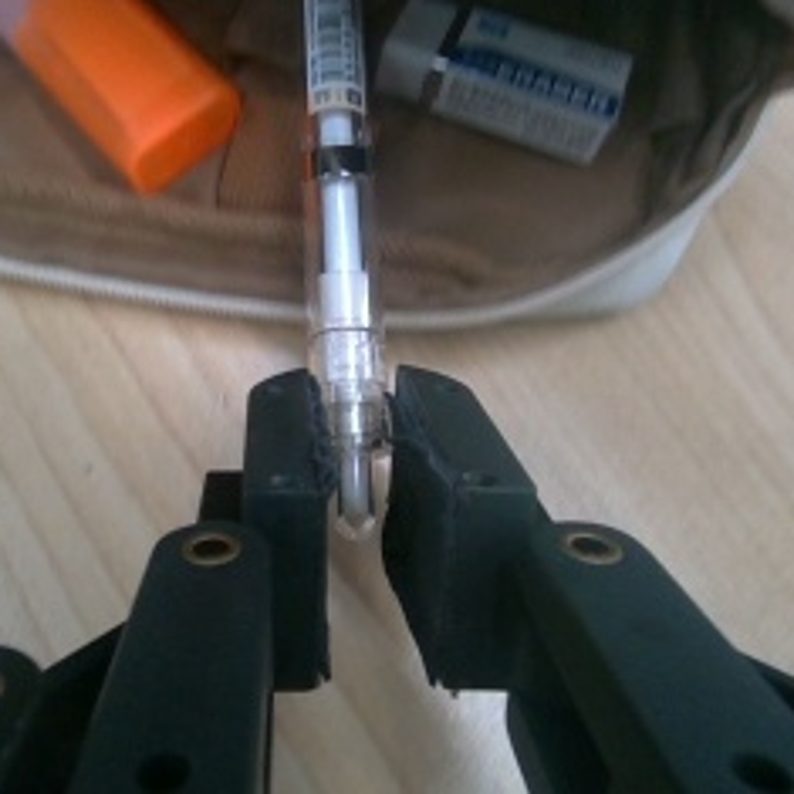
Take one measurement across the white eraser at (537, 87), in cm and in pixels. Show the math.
Physical size ≈ 4.3 cm
Edges: (385, 38), (620, 114)
Apparent size = √((620 - 385)² + (114 - 38)²) = 247 px
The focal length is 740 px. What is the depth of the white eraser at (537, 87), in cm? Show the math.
Depth = focal length × physical size / apparent size = 740 × 4.3 / 247 = 12.9 cm
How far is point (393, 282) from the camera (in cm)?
12.9
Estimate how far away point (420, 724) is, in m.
0.108
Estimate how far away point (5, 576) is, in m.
0.117
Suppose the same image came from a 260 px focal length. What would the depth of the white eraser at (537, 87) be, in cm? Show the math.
Depth = focal length × physical size / apparent size = 260 × 4.3 / 247 = 4.5 cm
